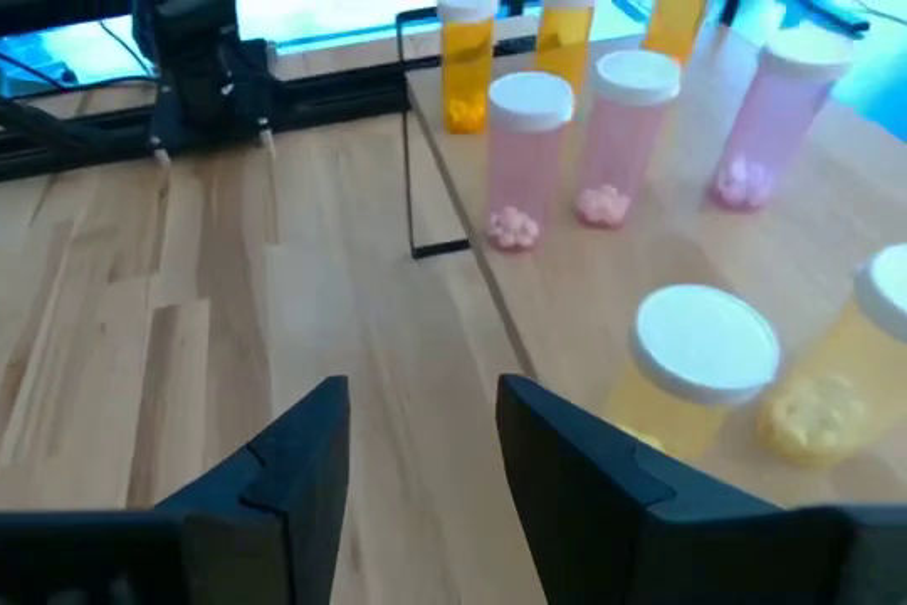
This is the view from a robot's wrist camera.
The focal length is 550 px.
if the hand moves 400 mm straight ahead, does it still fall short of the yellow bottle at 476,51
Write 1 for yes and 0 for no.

0

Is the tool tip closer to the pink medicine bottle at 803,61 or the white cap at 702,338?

white cap

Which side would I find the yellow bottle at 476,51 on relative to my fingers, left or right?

right

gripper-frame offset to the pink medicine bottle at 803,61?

right: 126 mm; up: 67 mm; forward: 95 mm

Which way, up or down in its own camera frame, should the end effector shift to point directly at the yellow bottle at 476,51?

up

